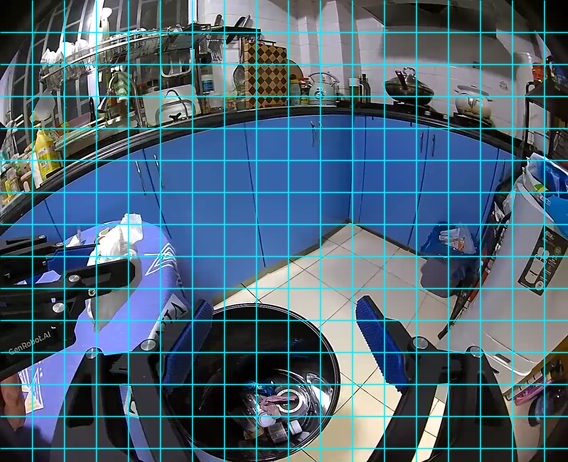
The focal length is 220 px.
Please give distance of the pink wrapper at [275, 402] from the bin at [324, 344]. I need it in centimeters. 23.6 centimeters
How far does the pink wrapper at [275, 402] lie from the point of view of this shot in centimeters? 35.3 centimeters
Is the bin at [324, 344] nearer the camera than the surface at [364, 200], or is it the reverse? the bin at [324, 344]
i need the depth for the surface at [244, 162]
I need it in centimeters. 76.5 centimeters
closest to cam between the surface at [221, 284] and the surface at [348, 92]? the surface at [221, 284]
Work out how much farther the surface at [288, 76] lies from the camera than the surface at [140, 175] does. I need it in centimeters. 57.1 centimeters
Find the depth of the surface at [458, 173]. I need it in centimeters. 73.9 centimeters
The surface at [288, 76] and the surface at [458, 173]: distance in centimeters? 113.6 centimeters
